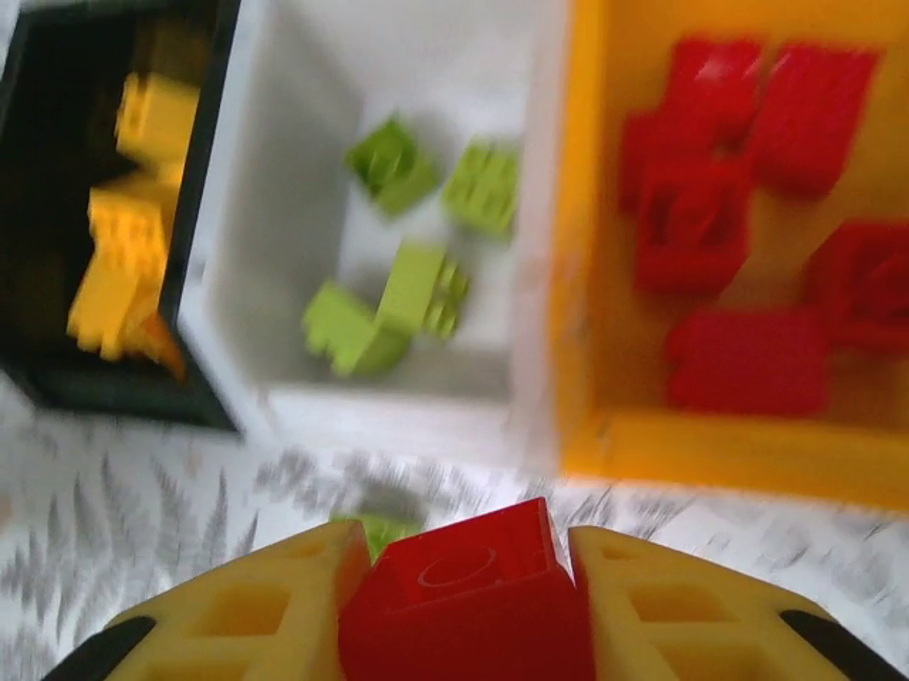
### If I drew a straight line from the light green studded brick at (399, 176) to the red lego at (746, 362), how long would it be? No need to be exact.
Roughly 6 in in a straight line.

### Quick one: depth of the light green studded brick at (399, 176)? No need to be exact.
9 in.

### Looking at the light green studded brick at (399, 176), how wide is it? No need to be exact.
Best guess: 1 in.

